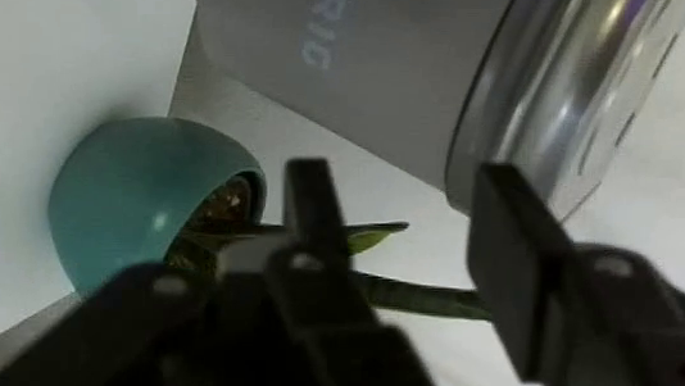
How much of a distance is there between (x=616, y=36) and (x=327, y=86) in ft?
0.266

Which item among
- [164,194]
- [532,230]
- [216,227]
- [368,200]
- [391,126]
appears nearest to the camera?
[532,230]

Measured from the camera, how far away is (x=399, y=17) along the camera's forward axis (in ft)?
0.840

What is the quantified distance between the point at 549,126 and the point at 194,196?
1.236ft

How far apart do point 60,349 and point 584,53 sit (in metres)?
0.174

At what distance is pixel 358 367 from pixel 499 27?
163mm

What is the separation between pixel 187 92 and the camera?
0.977 meters

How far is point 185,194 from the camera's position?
59.7cm

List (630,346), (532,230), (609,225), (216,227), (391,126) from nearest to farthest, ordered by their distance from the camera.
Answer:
1. (630,346)
2. (532,230)
3. (391,126)
4. (216,227)
5. (609,225)

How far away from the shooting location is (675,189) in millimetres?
805

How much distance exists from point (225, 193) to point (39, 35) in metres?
0.177

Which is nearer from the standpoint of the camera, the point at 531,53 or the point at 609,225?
the point at 531,53

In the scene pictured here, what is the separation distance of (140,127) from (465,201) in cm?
41.5

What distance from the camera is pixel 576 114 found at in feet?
0.818

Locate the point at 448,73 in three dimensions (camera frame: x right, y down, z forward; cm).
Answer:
(2.8, -3.2, 25.4)

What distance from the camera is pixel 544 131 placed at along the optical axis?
25.0cm

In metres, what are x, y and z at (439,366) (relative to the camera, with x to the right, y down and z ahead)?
(0.094, 0.172, 0.974)

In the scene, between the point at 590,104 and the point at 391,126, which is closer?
the point at 590,104

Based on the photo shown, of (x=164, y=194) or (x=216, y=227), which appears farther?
(x=216, y=227)

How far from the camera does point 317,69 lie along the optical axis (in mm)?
275

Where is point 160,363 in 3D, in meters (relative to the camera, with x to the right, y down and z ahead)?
(-0.021, 0.020, 0.109)

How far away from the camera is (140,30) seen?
0.631m

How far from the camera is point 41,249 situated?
657mm
